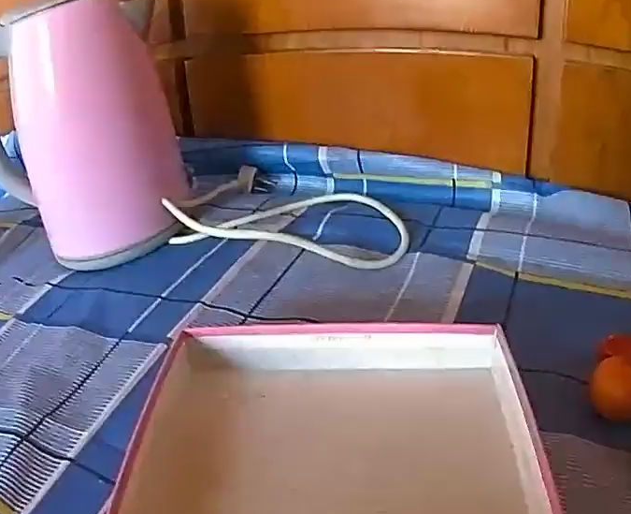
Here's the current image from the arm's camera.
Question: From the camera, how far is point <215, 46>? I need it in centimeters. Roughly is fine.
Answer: The depth is 59 centimeters.

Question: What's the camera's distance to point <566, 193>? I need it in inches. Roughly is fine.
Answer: I'd say 20 inches.

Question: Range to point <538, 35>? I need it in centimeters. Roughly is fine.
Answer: It's about 48 centimeters away.

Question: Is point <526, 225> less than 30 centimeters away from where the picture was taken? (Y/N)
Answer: N

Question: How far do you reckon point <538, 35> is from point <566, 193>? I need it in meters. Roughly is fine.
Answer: That's roughly 0.16 meters.

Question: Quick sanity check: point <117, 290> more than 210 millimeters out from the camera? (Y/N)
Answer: Y

